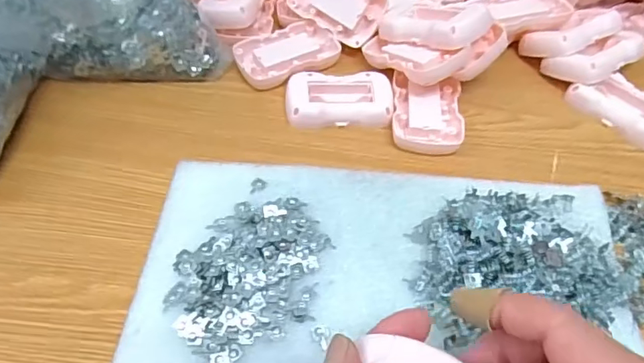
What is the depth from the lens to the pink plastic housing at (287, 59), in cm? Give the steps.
Opposite edges: (239, 70), (335, 38)
Actual size across the line of sight ~ 8.8 cm
Size in the image = sqrt((335 - 239)**2 + (70 - 38)**2) = 101 px
Focal length ~ 520 px
Depth = focal length * actual size / size in the image = 520 * 8.8 / 101 = 45.3 cm
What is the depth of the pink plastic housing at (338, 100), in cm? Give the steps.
Opposite edges: (284, 100), (393, 99)
Actual size across the line of sight ~ 8.7 cm
Size in the image = sqrt((393 - 284)**2 + (100 - 99)**2) = 109 px
Depth = focal length * actual size / size in the image = 520 * 8.7 / 109 = 41.5 cm
